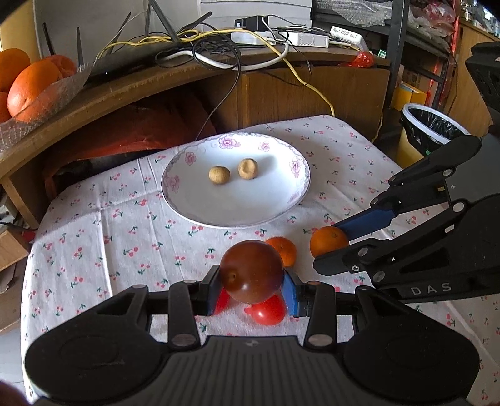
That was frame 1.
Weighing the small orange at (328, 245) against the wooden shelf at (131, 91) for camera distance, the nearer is the small orange.
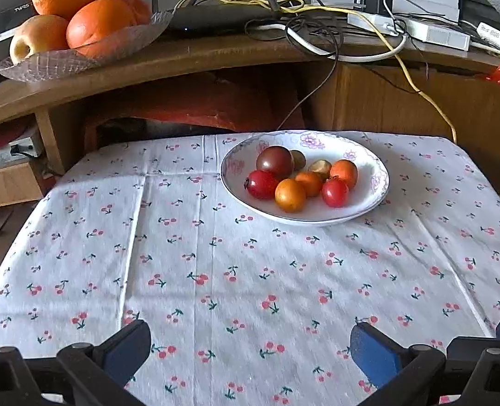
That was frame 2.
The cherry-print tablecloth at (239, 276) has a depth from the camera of 29.0 cm.
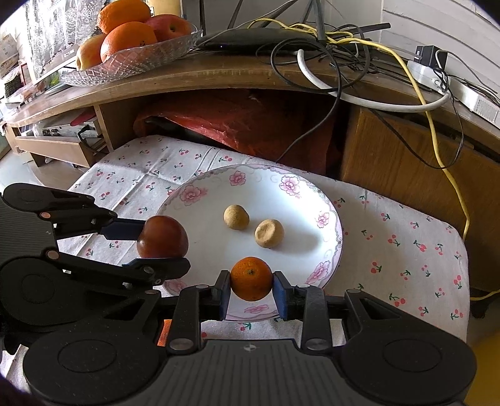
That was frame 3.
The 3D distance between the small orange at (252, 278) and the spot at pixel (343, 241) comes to 9.7 cm.
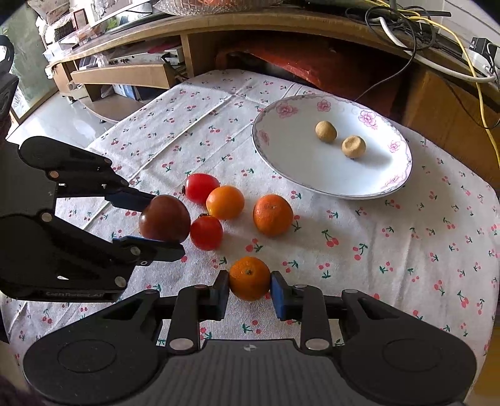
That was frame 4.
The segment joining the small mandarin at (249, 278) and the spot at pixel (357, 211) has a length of 13.5 cm.
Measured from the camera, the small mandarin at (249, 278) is 13.7 cm away.
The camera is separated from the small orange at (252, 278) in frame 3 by 13.9 cm.
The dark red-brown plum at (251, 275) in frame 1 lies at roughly 13.3 cm from the camera.
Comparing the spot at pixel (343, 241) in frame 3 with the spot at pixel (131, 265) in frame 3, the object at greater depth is the spot at pixel (343, 241) in frame 3.
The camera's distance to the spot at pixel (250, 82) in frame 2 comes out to 55.0 cm.
